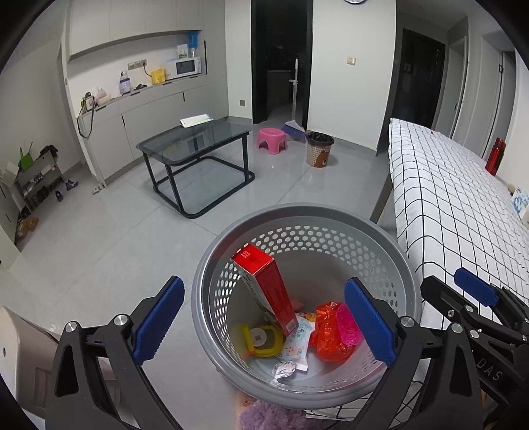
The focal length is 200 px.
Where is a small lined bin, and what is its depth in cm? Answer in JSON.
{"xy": [319, 149], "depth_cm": 165.8}
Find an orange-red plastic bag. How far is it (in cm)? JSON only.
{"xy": [327, 331], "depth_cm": 26.1}
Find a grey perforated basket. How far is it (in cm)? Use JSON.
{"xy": [307, 212], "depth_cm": 30.2}
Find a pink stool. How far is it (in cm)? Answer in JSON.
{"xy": [271, 137], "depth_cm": 188.4}
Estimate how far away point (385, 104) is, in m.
1.642
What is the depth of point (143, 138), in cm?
181.7
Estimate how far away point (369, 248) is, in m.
0.272
